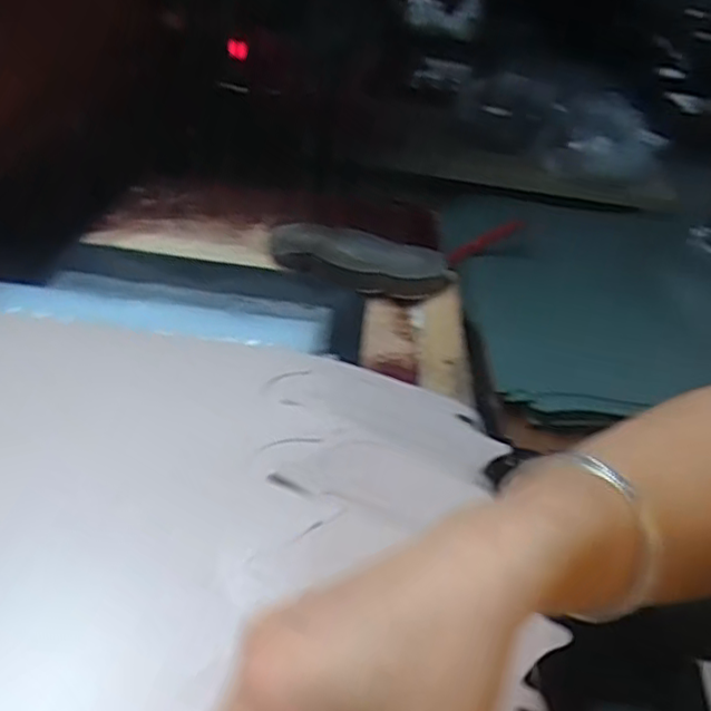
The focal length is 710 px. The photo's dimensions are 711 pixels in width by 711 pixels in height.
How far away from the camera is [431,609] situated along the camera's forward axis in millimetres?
201

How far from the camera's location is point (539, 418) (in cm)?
108.7

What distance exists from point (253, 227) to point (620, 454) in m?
0.62

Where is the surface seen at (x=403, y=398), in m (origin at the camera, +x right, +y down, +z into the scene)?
(0.036, 0.032, 0.523)

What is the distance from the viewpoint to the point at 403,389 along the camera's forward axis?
53.4 centimetres

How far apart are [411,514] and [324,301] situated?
1.034 ft

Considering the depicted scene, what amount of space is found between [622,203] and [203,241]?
1668 millimetres

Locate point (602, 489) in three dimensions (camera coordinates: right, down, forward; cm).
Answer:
(8.8, 4.8, 25.3)

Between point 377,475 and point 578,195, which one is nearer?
point 377,475

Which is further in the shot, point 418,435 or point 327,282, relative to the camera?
point 327,282

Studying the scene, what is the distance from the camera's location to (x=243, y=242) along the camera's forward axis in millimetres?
802

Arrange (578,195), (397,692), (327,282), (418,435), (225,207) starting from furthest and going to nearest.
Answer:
(578,195) → (225,207) → (327,282) → (418,435) → (397,692)

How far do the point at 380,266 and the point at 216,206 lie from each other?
287 mm

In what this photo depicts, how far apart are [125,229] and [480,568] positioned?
0.69 meters

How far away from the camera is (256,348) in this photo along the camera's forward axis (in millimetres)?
523

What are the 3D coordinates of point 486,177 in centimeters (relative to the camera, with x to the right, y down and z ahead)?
(37.8, -51.3, 204.6)

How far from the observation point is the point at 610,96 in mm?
2078

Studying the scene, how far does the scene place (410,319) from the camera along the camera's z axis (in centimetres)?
71.2

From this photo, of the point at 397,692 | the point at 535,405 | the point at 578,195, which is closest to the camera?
the point at 397,692

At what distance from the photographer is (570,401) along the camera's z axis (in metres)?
1.06

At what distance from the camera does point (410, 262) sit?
0.75 metres

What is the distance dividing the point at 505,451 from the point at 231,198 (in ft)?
1.80

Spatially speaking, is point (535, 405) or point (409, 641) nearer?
point (409, 641)
